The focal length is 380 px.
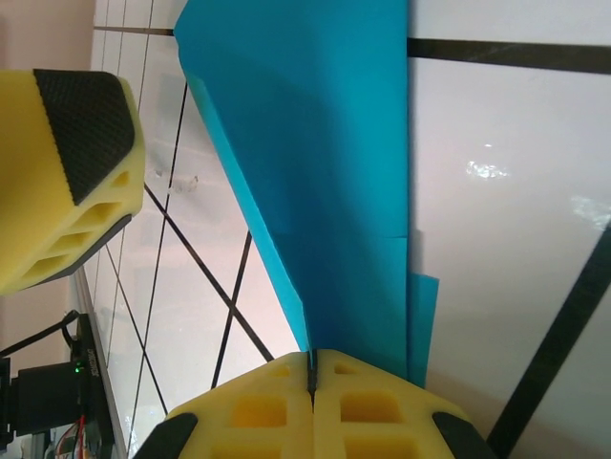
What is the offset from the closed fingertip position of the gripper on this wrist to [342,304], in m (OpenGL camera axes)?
(0.007, 0.016, -0.002)

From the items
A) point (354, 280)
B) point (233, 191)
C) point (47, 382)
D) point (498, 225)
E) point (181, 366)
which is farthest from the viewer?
point (47, 382)

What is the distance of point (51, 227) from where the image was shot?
3.23 inches

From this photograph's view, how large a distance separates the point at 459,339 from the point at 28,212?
9.5 cm

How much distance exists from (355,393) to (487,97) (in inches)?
2.39

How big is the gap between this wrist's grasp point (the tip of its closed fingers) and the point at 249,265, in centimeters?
5.8

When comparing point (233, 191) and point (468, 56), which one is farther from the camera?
point (233, 191)

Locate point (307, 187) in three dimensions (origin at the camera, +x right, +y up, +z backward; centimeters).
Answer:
(0.1, 1.3, -10.5)

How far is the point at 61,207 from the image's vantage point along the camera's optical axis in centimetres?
8.0

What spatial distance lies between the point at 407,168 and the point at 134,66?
0.968 ft

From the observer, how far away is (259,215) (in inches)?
4.85

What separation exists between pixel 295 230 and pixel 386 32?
0.180 ft

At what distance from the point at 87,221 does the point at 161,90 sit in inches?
6.88

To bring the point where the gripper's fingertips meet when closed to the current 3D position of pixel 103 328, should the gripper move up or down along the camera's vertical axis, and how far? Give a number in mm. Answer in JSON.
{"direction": "down", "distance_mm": 63}

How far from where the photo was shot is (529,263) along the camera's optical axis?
6.4 cm

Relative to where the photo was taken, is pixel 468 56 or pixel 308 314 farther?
pixel 308 314

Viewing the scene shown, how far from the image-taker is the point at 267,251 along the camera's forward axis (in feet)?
0.408

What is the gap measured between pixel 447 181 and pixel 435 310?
0.087ft

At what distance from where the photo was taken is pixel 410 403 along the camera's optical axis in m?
0.066

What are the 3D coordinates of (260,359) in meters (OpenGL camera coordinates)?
(-0.016, -0.044, -0.133)

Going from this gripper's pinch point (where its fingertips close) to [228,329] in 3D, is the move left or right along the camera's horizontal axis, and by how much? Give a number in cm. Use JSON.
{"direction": "left", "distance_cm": 3.3}

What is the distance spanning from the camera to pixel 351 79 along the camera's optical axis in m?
0.092

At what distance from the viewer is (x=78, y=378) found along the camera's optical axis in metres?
0.386

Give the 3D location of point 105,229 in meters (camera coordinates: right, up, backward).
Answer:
(-0.052, 0.001, -0.099)

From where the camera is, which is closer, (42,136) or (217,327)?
(42,136)

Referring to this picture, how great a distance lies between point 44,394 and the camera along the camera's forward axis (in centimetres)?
36.3

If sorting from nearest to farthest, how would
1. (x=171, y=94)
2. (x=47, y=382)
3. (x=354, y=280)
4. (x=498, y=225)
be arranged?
(x=498, y=225), (x=354, y=280), (x=171, y=94), (x=47, y=382)
